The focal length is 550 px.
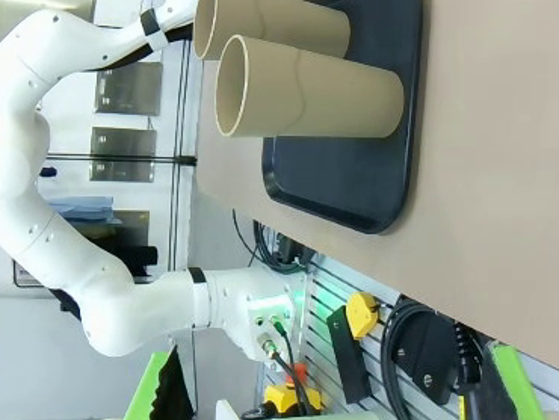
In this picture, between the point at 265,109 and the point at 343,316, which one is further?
the point at 343,316

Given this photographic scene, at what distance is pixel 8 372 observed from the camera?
13.186 feet

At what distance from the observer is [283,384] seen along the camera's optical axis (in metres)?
1.033

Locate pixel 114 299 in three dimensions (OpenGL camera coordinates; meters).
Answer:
(-0.285, -0.153, -0.901)

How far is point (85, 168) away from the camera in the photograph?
401.7 cm

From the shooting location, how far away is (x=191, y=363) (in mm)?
4440

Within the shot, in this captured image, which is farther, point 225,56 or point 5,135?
point 5,135

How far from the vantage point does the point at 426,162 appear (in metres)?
0.462

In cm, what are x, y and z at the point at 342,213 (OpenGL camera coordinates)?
(6.7, -0.4, -58.4)

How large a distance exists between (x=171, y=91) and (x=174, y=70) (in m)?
0.171

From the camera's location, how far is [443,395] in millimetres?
625

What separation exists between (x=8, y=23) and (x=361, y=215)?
4026mm

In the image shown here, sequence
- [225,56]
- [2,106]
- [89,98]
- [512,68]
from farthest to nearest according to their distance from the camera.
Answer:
[89,98]
[2,106]
[225,56]
[512,68]

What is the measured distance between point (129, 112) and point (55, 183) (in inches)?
31.26

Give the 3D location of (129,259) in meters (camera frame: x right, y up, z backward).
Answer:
(-1.193, -0.386, -4.205)

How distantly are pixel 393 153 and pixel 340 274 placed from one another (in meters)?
0.418

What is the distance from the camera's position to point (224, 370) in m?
3.735

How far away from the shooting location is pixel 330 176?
618 mm

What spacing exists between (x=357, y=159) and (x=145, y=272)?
3944mm

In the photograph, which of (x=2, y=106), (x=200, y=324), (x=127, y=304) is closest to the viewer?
(x=2, y=106)

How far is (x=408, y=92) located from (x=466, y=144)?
0.279 feet

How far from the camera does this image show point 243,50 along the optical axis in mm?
424

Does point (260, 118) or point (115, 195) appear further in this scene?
point (115, 195)
